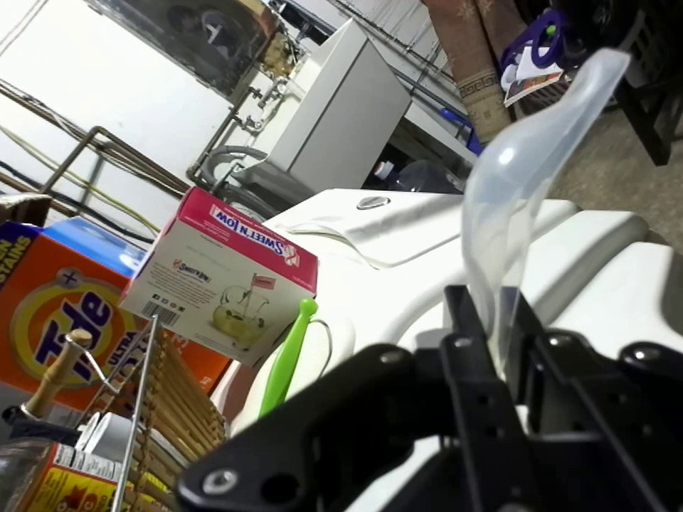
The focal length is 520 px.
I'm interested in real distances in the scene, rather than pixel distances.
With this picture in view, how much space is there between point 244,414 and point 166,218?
1716 millimetres

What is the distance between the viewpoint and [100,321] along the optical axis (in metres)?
0.594

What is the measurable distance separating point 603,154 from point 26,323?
5.747 ft

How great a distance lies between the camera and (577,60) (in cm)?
163.4

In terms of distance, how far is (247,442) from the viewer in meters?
0.094

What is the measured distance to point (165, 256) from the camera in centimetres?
48.9

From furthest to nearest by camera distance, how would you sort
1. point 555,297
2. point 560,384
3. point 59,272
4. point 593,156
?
point 593,156
point 59,272
point 555,297
point 560,384

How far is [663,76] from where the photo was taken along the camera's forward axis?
64.39 inches

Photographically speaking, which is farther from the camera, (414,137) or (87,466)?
(414,137)

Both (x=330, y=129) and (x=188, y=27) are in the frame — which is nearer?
(x=330, y=129)

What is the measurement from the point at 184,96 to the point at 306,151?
64.4 centimetres

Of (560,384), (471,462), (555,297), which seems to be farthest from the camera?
(555,297)

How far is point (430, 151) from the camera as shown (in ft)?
7.303

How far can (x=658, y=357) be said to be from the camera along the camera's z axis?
0.112 meters

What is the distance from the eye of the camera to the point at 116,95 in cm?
198.4

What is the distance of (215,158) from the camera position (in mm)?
2097

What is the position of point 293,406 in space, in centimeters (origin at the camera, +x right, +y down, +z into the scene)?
(-0.9, 3.0, 10.5)

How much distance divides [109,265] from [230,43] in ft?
5.749

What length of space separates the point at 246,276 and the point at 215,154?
5.547 feet

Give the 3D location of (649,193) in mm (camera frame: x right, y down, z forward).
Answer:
(907, -184, 1460)

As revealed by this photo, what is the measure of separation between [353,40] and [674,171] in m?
1.141

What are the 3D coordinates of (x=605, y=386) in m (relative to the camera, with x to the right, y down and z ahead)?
(0.052, 0.026, 0.098)

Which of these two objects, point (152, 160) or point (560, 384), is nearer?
point (560, 384)
